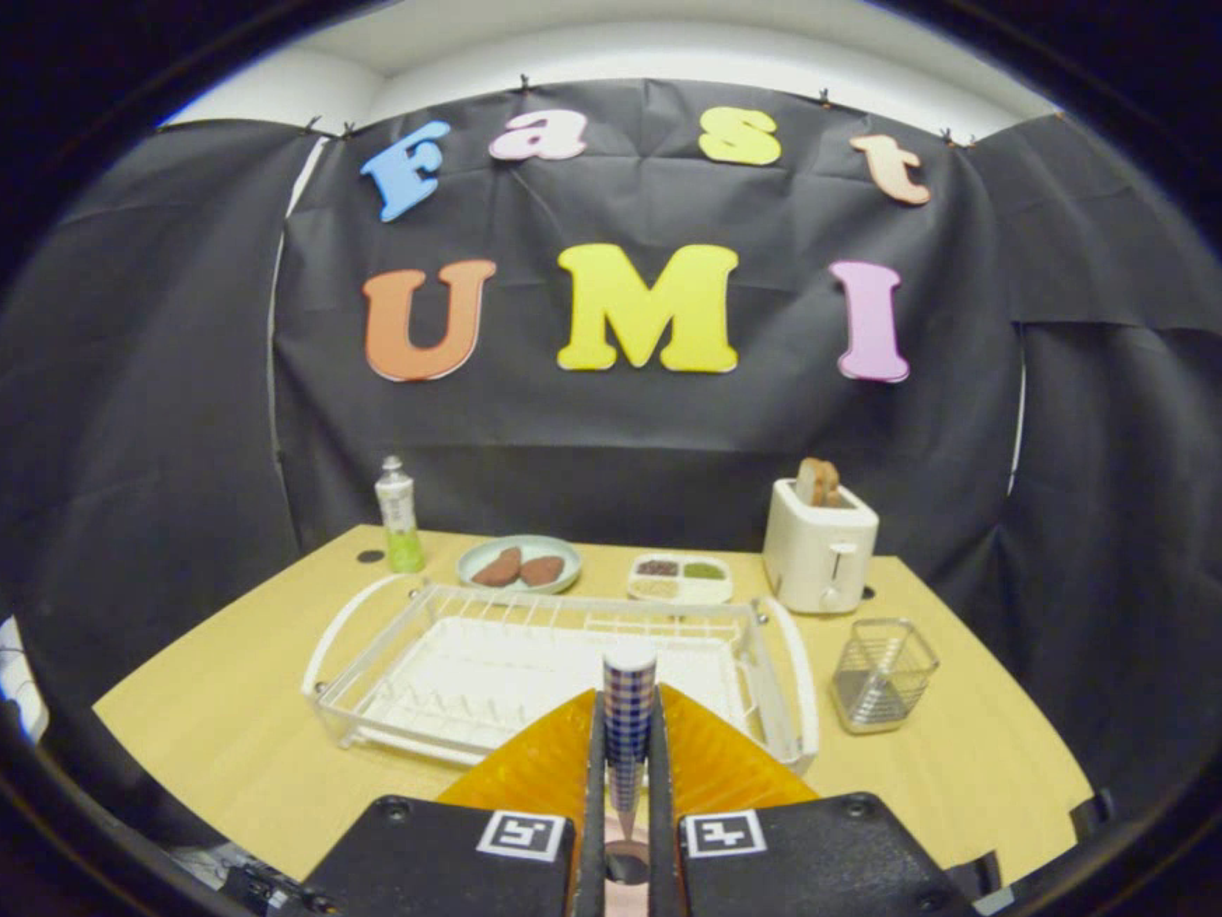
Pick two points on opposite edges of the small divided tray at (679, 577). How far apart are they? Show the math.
Real size ≈ 15.7 cm
Opposite edges: (628, 577), (730, 581)
Apparent size = √((730 - 628)² + (581 - 577)²) = 102 px
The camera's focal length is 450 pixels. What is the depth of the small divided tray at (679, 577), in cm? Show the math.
Distance = focal length × real size / apparent size = 450 × 15.7 / 102 = 69.3 cm
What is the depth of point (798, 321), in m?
0.78
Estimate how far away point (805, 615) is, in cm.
58.5
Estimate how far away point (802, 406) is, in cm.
82.8
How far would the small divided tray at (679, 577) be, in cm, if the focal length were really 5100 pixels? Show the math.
Distance = focal length × real size / apparent size = 5100 × 15.7 / 102 = 785.0 cm
